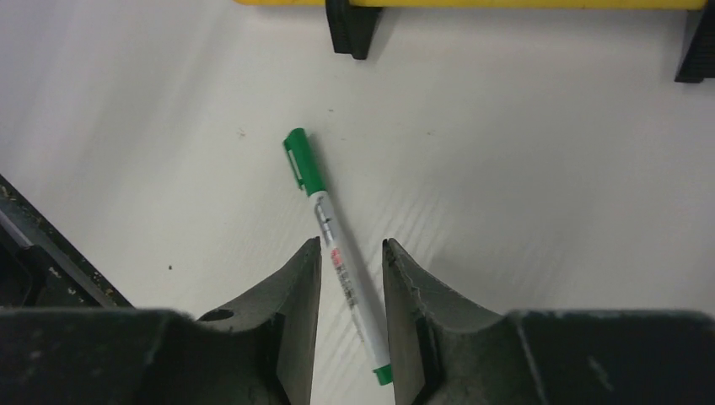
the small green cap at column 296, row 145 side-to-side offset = 3 cm to the left
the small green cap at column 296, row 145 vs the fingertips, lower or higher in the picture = higher
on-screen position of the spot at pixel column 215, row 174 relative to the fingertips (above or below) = above
